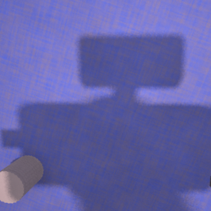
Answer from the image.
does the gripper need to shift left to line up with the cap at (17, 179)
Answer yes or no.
yes
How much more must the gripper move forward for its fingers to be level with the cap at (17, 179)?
Around 5.8 cm forward.
